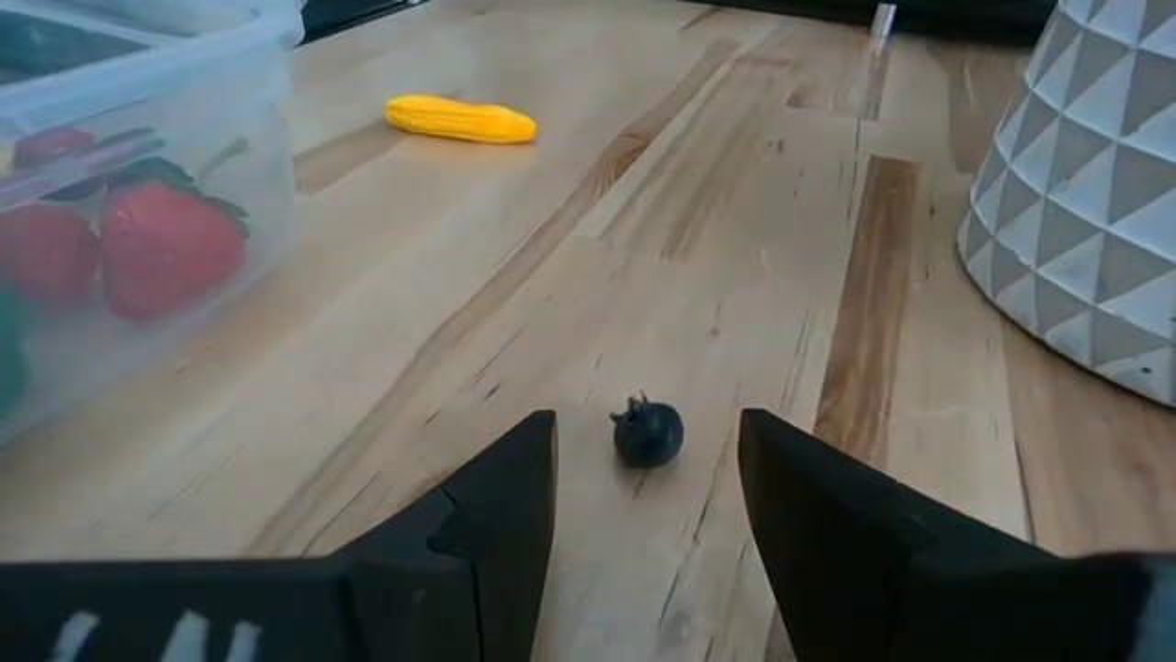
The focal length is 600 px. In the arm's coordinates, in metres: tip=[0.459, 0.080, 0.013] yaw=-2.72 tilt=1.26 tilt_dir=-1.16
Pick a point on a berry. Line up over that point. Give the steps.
Berry: at (647, 434)
Where the gripper would land: (646, 504)
Gap right in the picture ≈ 0.000 m
Gap up in the picture ≈ 0.010 m
Picture right, in the arm's axes = (cos(yaw), sin(yaw)) = (cos(-2.72), sin(-2.72)) = (-0.912, -0.409)
Picture up, in the arm's axes = (-sin(yaw), cos(yaw)) = (0.409, -0.912)
Move = gap right · picture right + gap up · picture up = 0.000 · (-0.912, -0.409) + 0.010 · (0.409, -0.912) = (0.004, -0.009) m
New position = tip + move = (0.459, 0.080) + (0.004, -0.009) = (0.463, 0.071) m
Distance to move = √(0.004² + (-0.009)²) = 0.010 m
Lined up to begin with (within 0.02 m)? 0.010 < 0.02, so yes
